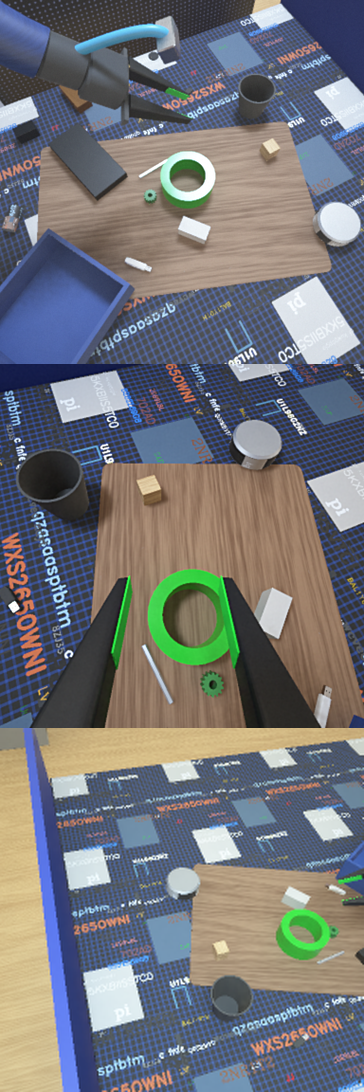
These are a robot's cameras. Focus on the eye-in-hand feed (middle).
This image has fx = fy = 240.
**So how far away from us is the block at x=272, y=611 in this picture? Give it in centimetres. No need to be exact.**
The camera is 31 cm from the block at x=272, y=611.

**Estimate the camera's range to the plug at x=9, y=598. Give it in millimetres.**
The plug at x=9, y=598 sits about 313 mm away.

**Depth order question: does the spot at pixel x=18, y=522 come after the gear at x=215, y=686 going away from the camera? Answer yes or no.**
yes

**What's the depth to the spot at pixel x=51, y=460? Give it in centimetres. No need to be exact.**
It's roughly 33 cm from the lens.

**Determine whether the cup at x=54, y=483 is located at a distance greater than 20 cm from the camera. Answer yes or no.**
yes

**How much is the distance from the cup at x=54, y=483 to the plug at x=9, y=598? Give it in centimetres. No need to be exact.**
Estimated: 18 cm.

